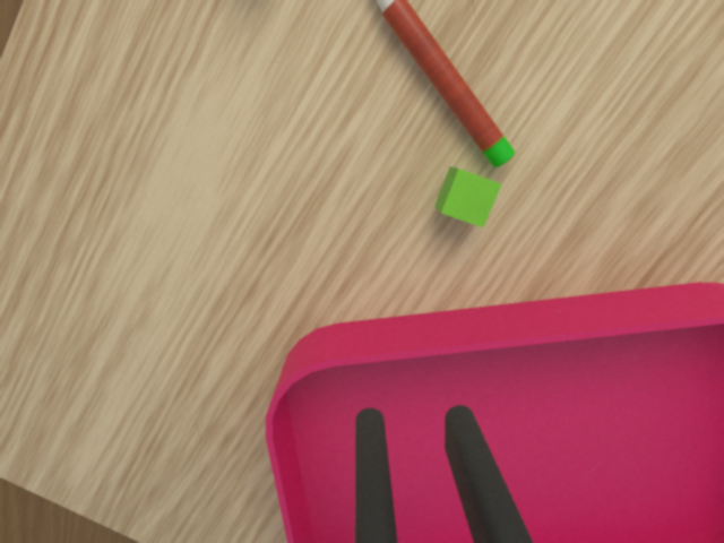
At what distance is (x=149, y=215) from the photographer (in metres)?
0.231

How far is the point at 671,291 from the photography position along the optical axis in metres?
0.234

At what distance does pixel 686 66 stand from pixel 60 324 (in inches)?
13.55

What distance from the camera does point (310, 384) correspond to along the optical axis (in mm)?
254

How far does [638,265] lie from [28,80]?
318mm

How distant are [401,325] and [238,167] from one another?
115mm

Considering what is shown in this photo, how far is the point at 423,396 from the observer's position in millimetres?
257

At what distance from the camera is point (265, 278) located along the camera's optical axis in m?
0.241

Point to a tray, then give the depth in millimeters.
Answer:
[537, 411], 260 millimeters

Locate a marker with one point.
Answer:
(447, 80)

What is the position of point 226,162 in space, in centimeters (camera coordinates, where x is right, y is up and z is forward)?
(-6.7, 5.4, 22.4)

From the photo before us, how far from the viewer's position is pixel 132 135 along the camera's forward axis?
0.723 ft

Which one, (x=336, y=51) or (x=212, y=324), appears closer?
(x=336, y=51)

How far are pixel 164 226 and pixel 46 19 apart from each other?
0.344 ft

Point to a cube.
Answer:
(467, 196)

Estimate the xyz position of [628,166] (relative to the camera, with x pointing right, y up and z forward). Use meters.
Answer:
(0.133, 0.052, 0.225)

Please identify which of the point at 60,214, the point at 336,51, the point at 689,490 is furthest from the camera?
the point at 689,490

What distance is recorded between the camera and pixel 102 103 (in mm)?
216

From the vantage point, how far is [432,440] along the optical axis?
265 mm

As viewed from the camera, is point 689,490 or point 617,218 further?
point 689,490
